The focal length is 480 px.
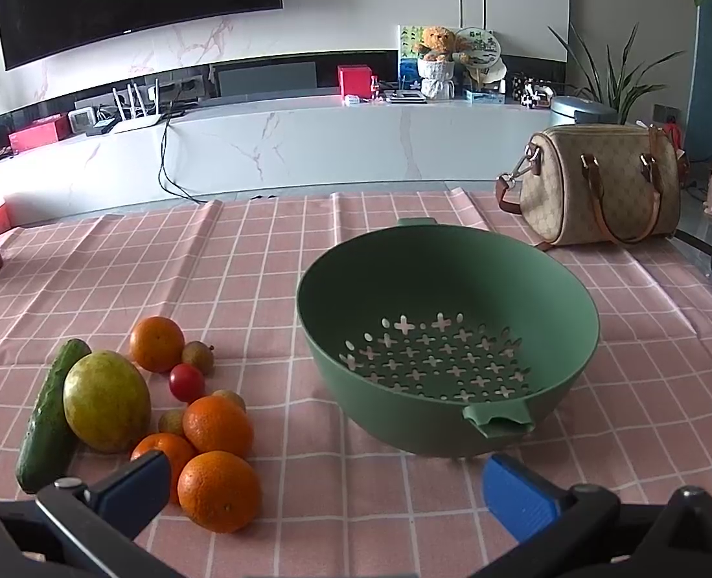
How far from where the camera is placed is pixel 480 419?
0.692ft

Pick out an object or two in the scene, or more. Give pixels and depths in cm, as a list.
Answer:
- empty green colander bowl (447, 339): 38.4 cm
- handbag (599, 193): 47.6 cm

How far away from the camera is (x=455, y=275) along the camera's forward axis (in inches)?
15.19

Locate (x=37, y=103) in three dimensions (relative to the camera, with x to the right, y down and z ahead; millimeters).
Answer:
(-1379, -868, 1695)

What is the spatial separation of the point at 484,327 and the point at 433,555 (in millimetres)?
199

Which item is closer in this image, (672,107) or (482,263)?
(482,263)

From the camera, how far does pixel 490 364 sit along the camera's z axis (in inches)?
14.14

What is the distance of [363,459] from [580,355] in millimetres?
150

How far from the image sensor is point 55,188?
1.664 m

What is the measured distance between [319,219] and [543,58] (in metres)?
1.730

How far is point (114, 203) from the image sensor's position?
173.4 cm

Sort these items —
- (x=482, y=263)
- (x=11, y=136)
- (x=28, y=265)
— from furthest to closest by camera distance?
1. (x=11, y=136)
2. (x=28, y=265)
3. (x=482, y=263)

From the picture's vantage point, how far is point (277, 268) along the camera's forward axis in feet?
1.607

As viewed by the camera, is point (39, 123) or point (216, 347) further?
point (39, 123)

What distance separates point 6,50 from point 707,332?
2316 mm

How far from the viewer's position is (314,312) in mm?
319

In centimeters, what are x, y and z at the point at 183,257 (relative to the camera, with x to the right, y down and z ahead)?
(-18.8, -3.7, 50.8)

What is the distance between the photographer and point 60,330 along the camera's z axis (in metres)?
0.409
